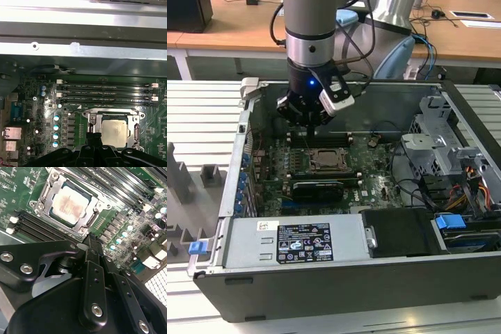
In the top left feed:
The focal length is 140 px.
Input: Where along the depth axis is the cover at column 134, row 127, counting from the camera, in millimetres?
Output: Depth: 217 mm.
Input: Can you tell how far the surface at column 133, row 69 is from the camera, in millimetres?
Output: That's 178 mm.
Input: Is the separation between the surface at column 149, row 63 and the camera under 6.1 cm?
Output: No
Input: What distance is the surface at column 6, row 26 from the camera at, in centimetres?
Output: 8 cm from the camera.
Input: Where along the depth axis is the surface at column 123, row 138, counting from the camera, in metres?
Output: That's 0.21 m.
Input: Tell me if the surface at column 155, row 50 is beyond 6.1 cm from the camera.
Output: Yes
